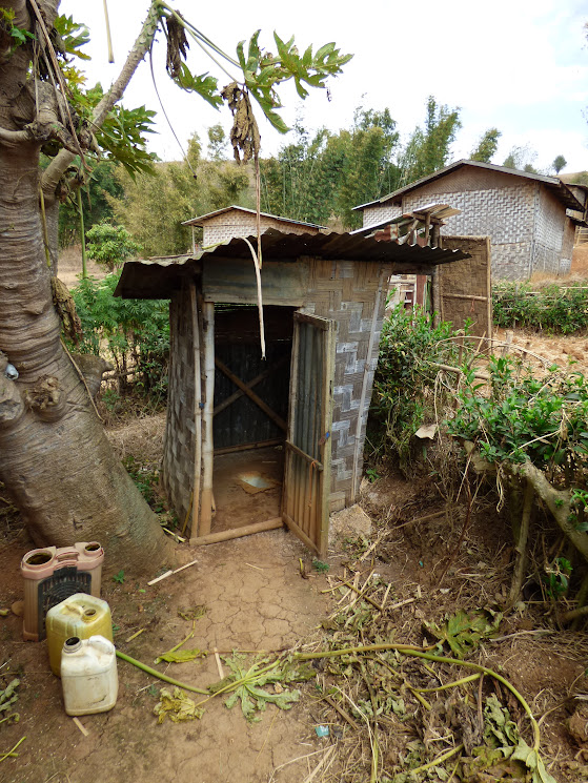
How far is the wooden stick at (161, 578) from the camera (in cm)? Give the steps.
Edges: (147, 585), (174, 570)
Real span ≈ 26.9 cm
Span in pixels = √((174 - 147)² + (585 - 570)²) = 31 px
Focal length ≈ 430 px
Distance from the camera = focal length · real span / span in pixels = 430 · 26.9 / 31 = 373.1 cm
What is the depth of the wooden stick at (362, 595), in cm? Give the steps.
Edges: (342, 581), (383, 610)
Real span ≈ 42.5 cm
Span in pixels = √((383 - 342)² + (610 - 581)²) = 50 px
Distance from the camera = focal length · real span / span in pixels = 430 · 42.5 / 50 = 365.5 cm
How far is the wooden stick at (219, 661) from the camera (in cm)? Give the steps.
Edges: (214, 646), (222, 679)
Real span ≈ 23.8 cm
Span in pixels = √((222 - 214)² + (679 - 646)²) = 34 px
Distance from the camera = focal length · real span / span in pixels = 430 · 23.8 / 34 = 301.0 cm
